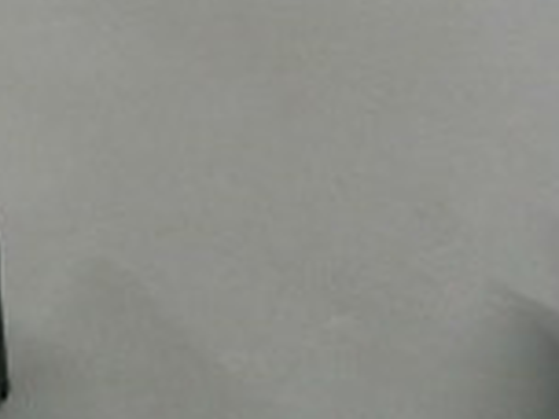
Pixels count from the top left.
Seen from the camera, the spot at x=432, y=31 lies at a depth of 14.2 cm.
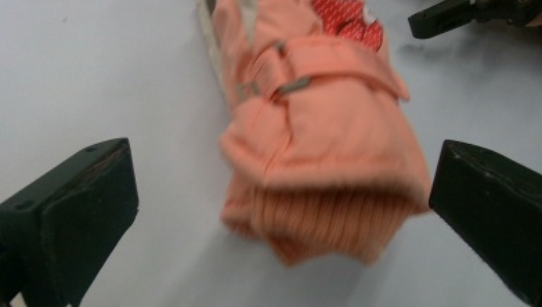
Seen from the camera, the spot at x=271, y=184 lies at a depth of 10.4 cm.
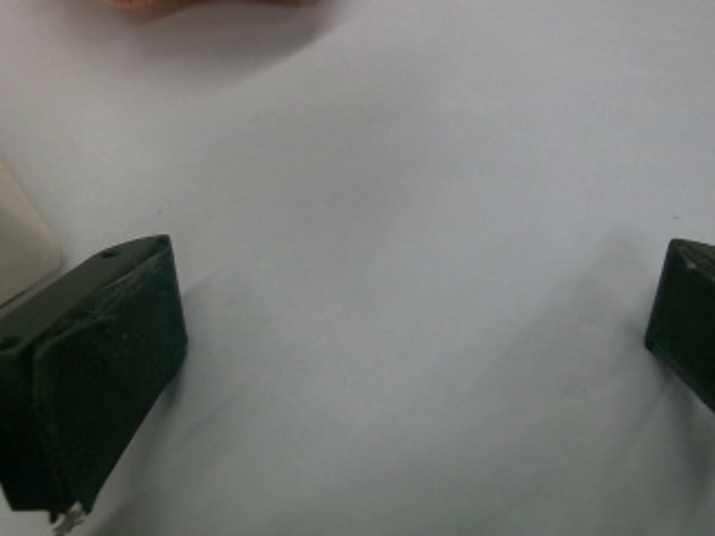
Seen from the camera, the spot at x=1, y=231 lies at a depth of 8.8 cm.
